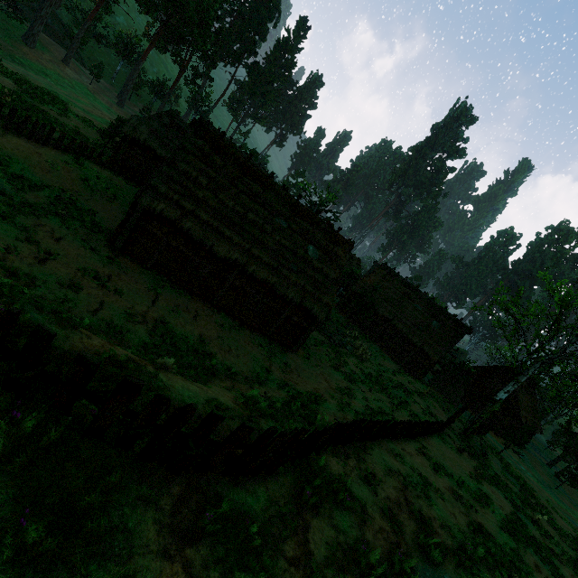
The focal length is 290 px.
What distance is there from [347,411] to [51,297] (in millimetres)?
12825

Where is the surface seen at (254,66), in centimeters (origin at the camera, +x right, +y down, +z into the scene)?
(-737, -4716, 6122)

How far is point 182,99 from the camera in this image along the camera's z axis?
7425cm

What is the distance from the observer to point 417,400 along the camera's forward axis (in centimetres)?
2217

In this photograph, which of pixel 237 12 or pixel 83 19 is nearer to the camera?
pixel 83 19

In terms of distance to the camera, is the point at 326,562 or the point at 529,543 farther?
the point at 529,543

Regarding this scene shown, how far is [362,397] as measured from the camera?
17359mm

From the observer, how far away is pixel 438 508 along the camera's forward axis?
1063cm

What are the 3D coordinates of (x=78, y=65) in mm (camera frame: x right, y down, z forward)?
(-31719, -33620, 43469)

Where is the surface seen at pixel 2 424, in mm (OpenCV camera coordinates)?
(-3279, 1544, 3305)

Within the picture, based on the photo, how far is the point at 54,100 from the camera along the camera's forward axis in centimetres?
2581

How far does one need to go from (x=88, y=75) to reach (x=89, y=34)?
17.4 ft

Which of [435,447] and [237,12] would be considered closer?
[435,447]

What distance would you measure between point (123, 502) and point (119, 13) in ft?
310

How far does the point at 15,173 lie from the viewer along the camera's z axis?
572 inches

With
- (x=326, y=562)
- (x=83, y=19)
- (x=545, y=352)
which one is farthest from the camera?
(x=83, y=19)

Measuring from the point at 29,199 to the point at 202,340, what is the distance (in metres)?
10.6

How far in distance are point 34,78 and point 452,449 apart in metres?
46.7

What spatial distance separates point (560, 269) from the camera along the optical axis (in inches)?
2749

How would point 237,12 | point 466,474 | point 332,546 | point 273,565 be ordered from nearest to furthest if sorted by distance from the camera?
point 273,565 < point 332,546 < point 466,474 < point 237,12

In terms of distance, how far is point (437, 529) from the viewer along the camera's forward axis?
31.3 ft

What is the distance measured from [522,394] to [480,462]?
25113mm

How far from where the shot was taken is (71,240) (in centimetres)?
1315
